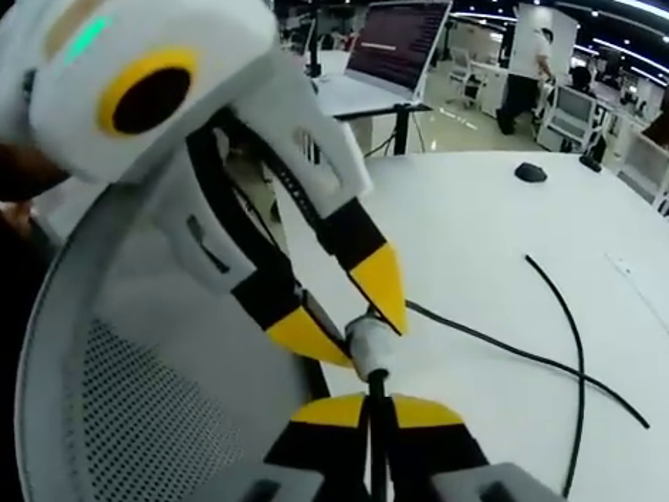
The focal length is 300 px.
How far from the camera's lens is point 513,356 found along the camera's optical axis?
28.8 cm

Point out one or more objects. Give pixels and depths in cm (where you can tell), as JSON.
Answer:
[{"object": "gland", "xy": [367, 340], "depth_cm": 12.2}, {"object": "cable", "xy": [375, 474]}]

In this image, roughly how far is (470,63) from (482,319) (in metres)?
4.382

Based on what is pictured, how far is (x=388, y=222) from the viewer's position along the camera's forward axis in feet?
1.573

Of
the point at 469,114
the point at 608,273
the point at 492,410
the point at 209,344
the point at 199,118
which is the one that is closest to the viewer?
the point at 199,118

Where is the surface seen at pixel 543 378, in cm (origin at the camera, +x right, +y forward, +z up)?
(23.4, 25.8, -14.7)

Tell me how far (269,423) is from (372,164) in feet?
1.806

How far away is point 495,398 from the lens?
0.253m

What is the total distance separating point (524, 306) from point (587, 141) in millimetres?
2751

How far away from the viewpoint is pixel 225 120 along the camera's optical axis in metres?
0.103

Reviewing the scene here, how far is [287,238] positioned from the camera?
18.09 inches

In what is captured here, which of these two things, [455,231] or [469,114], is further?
[469,114]

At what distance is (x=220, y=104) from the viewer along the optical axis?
0.089m

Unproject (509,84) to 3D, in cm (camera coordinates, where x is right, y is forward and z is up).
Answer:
(198.4, 273.4, 204.6)

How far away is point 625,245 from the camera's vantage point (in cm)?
42.8

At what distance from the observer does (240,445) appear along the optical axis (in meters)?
0.233

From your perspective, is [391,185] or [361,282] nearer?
[361,282]

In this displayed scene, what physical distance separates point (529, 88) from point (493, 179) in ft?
10.843
